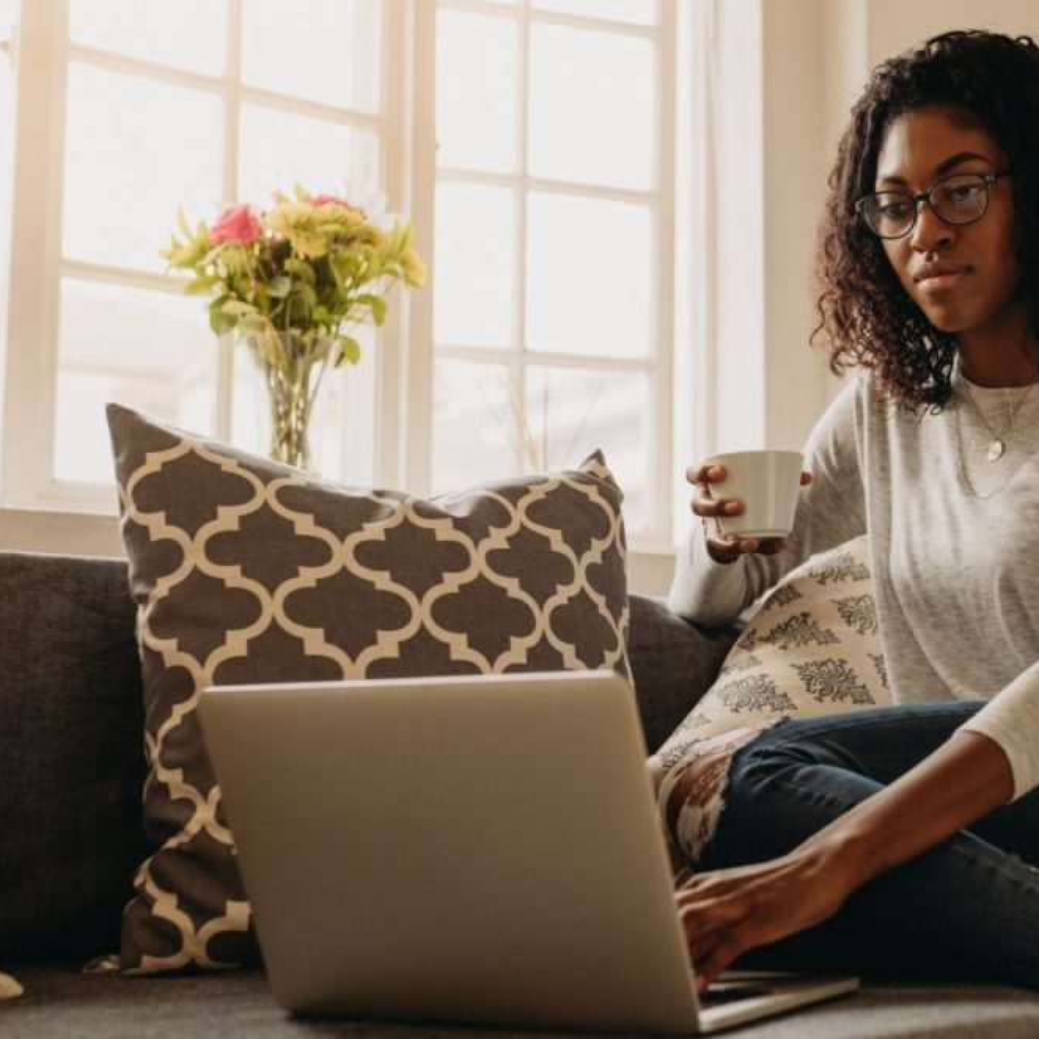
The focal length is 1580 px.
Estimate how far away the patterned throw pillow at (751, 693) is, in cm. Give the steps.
Opposite edges: (865, 540), (677, 876)
Actual span ≈ 45.0 cm
Span in pixels = √((865 - 677)² + (876 - 540)²) = 385 px
Distance from the camera = focal length · actual span / span in pixels = 1580 · 45.0 / 385 = 184.7 cm
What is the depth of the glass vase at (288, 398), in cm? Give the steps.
Opposite edges: (289, 333), (289, 466)
Actual span ≈ 19.5 cm
Span in pixels = 466 - 333 = 133 px
Distance from the camera = focal length · actual span / span in pixels = 1580 · 19.5 / 133 = 231.7 cm
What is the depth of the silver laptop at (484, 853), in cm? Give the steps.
Opposite edges: (276, 1005), (853, 980)
Actual span ≈ 34.6 cm
Span in pixels = √((853 - 276)² + (1005 - 980)²) = 578 px
Distance from the camera = focal length · actual span / span in pixels = 1580 · 34.6 / 578 = 94.6 cm
